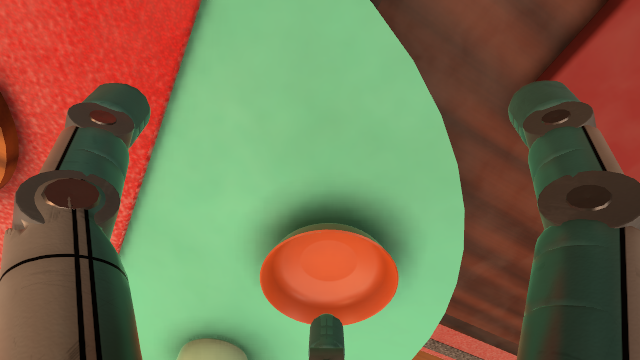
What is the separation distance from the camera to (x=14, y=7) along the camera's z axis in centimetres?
21.4

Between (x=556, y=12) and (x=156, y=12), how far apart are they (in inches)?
12.24

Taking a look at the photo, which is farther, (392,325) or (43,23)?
(392,325)

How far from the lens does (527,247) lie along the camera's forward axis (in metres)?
0.401

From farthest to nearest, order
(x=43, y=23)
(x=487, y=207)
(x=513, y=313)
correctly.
(x=513, y=313)
(x=487, y=207)
(x=43, y=23)

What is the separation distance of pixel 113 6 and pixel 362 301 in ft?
1.070

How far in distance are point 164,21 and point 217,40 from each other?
1.37 inches

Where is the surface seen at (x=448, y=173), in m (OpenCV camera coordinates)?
(0.112, -0.006, 0.281)

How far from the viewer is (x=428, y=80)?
0.299 m

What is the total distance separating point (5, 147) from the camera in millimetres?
252

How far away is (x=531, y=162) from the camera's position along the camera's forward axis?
0.088 meters

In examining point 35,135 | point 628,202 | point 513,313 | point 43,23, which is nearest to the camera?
point 628,202

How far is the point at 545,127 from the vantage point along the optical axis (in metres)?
0.089

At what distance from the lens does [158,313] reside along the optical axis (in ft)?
1.273

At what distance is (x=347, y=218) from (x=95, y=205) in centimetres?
25.3

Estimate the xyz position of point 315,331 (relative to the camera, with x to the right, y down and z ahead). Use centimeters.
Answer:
(-0.2, 7.8, 16.6)

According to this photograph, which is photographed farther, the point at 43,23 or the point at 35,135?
the point at 35,135

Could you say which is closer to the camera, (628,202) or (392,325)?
(628,202)

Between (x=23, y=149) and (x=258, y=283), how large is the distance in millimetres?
243

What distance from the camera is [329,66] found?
0.778 feet

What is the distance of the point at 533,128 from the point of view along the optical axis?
0.091m

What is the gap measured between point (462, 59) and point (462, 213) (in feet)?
0.459

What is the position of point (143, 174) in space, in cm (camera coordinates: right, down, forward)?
(-15.3, -0.5, 28.1)
